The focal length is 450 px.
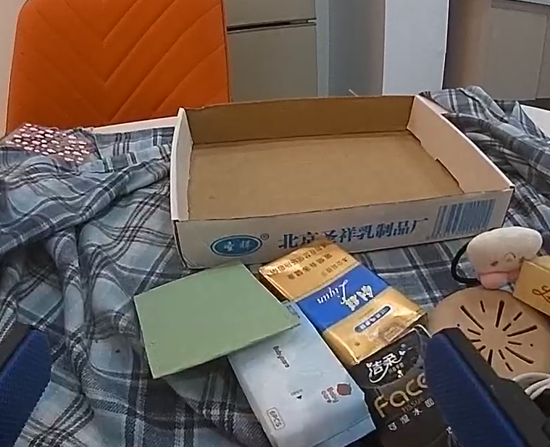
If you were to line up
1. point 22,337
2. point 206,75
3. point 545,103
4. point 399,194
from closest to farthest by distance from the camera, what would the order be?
point 22,337, point 399,194, point 206,75, point 545,103

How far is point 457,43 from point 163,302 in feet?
4.907

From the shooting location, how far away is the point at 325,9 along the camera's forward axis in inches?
61.77

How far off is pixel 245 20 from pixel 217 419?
1036 millimetres

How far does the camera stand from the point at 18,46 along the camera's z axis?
55.5 centimetres

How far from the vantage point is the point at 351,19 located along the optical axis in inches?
55.29

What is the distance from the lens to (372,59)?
133.9 cm

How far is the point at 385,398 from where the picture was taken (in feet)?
0.598

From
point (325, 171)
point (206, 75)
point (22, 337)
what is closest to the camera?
point (22, 337)

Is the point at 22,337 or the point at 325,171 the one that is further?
the point at 325,171

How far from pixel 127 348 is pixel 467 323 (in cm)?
18.4

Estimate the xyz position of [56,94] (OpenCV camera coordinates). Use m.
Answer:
(-0.317, -0.187, 0.574)

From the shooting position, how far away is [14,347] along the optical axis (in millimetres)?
88

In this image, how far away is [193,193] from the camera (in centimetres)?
35.7

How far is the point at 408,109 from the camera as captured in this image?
1.432 feet

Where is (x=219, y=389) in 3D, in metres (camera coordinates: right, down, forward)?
(-0.025, 0.078, 0.197)

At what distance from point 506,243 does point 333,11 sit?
1.539m

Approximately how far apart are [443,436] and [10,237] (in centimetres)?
26.3

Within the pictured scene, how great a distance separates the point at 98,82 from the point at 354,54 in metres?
1.112

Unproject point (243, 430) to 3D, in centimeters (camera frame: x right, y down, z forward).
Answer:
(-1.2, 9.2, 18.3)

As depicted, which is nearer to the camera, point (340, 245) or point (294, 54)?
point (340, 245)

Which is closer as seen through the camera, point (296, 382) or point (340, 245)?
point (296, 382)

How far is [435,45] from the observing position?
50.40 inches
